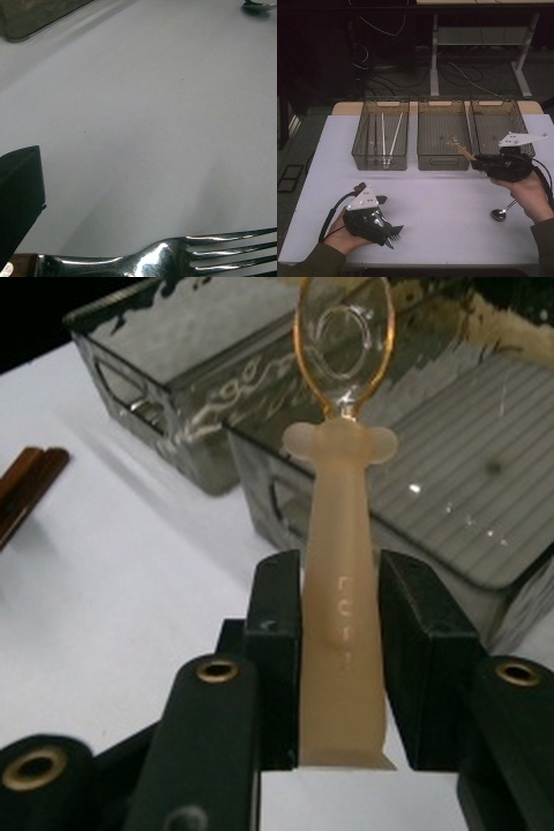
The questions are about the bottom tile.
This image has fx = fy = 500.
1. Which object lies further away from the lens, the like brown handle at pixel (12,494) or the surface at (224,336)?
surface at (224,336)
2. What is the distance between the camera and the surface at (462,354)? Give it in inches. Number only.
13.6
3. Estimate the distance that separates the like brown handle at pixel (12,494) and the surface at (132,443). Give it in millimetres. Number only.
87
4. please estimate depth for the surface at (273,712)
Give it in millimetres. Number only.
74
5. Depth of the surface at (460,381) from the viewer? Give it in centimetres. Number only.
35.4
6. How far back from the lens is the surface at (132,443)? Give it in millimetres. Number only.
367
